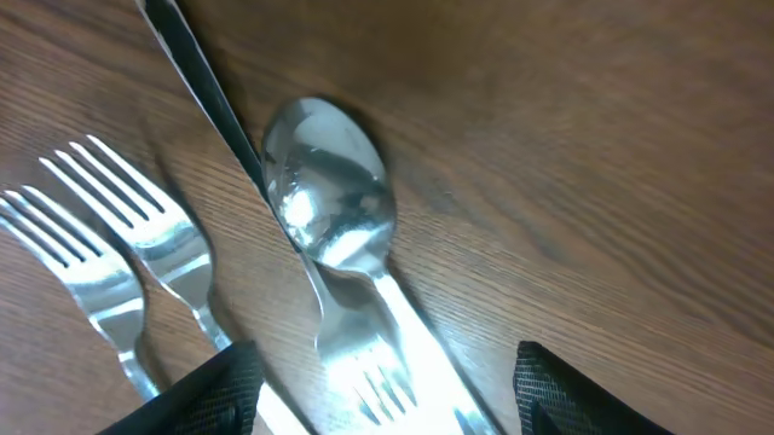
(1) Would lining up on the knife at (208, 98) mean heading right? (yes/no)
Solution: no
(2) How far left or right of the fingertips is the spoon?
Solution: left by 0.7 inches
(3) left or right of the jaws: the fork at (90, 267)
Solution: left
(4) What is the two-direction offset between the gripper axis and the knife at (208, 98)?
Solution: left by 2.5 inches, up by 2.0 inches
